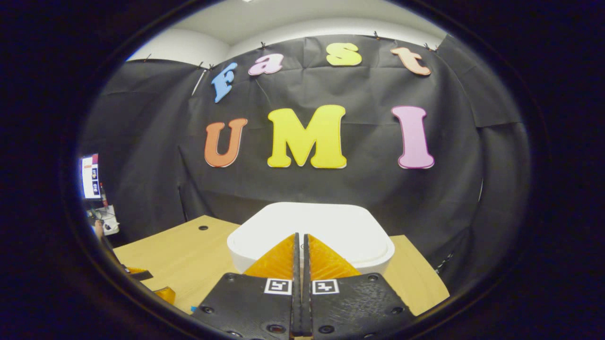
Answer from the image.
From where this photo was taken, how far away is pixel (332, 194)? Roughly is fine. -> Looks like 60cm.
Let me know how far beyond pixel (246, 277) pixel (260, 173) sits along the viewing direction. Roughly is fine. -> The gap is 61cm.
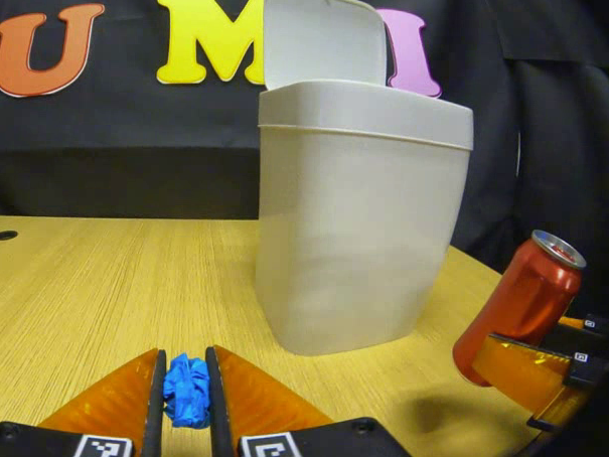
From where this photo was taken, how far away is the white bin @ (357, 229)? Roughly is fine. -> Looks like 25cm.
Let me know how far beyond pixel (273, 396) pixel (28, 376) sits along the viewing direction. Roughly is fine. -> The gap is 8cm.
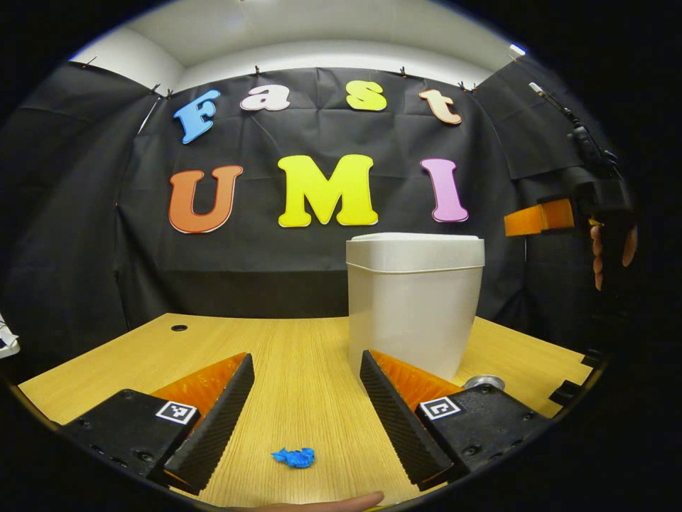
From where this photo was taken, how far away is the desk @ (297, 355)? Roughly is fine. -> Looks like 44cm.
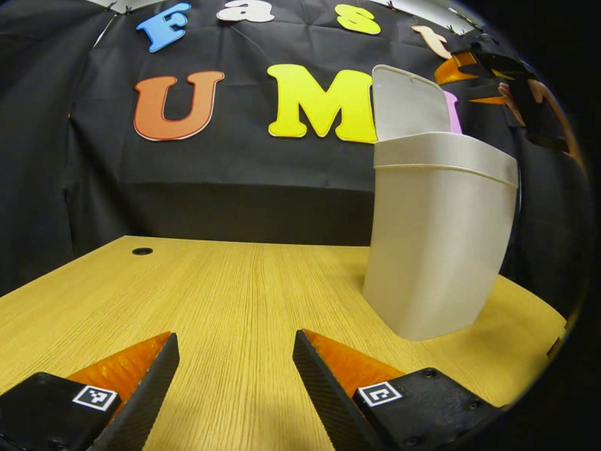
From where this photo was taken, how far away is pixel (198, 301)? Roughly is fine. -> Looks like 31cm.
